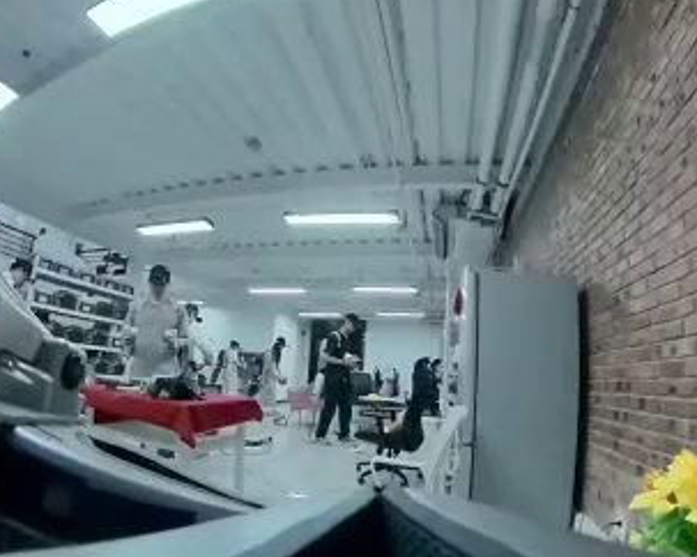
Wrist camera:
Input: Find the distance between the spot at pixel [560, 81] and the camera.
Output: 1.57 m
Input: Give the depth of the spot at pixel [366, 40] relative to the camera.
Output: 1.96 m
Input: What is the true 3D distance from the spot at pixel [366, 40] to the spot at pixel [461, 102]?
Output: 0.84 m
Input: Find the distance between the spot at pixel [640, 199] and the camera.
Output: 0.99 m
